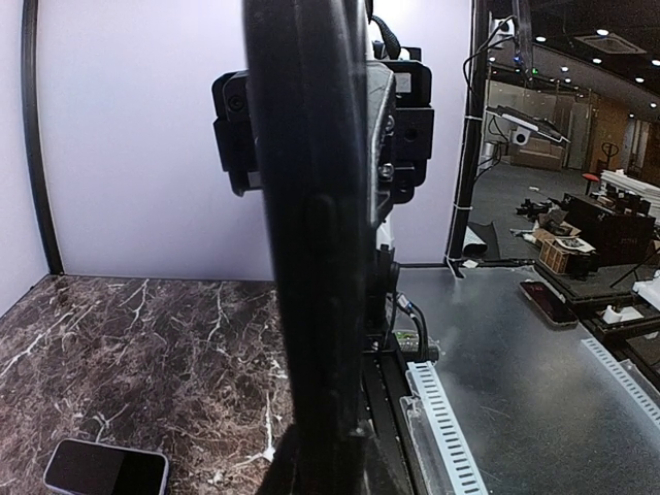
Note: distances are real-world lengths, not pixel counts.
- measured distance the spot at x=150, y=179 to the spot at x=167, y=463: 59 centimeters
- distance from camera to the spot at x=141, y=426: 37 centimeters
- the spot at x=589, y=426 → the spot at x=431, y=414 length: 25 centimeters
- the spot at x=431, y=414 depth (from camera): 41 centimeters
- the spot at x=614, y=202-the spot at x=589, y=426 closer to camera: the spot at x=589, y=426
